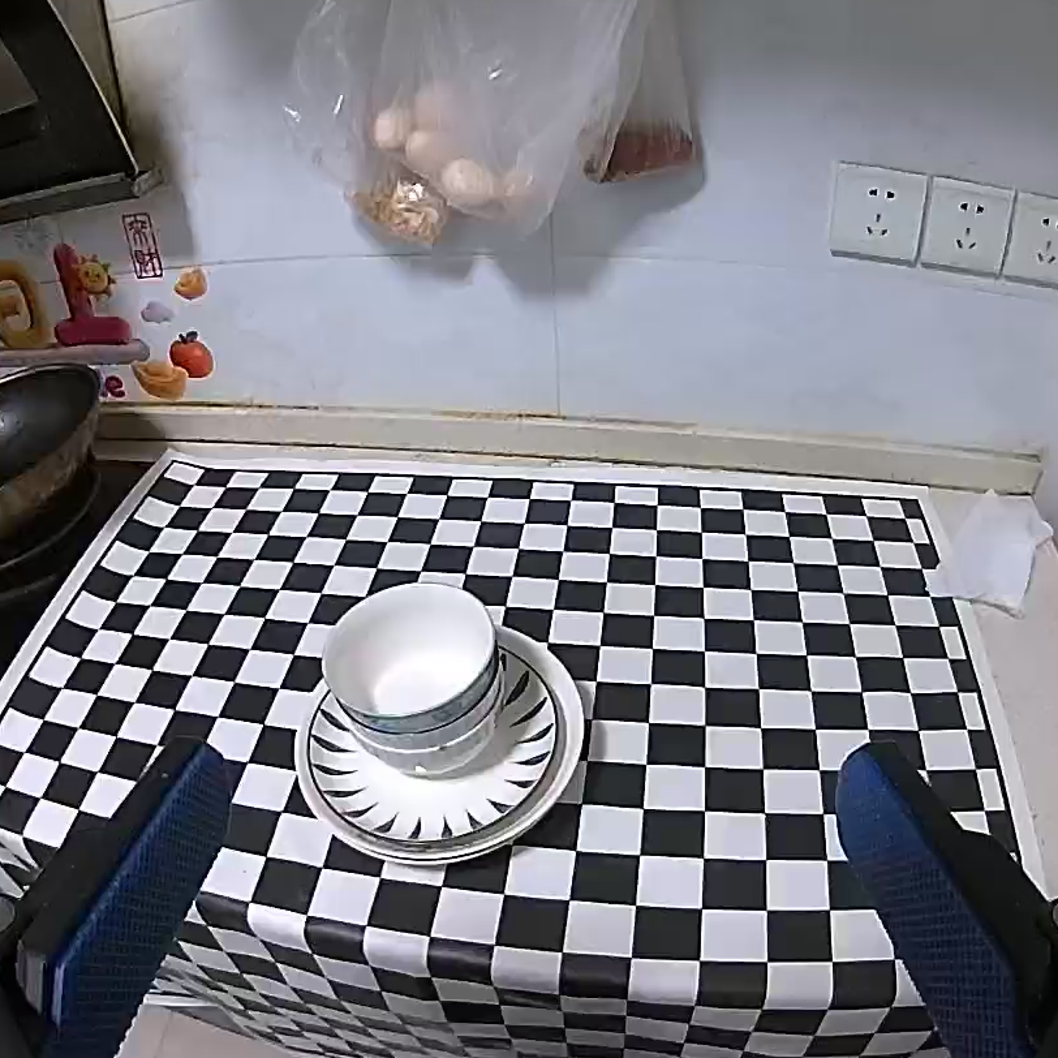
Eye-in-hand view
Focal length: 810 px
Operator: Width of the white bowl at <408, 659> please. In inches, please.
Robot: About 4.5 inches
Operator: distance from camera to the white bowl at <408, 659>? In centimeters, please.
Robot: About 54.7 centimeters
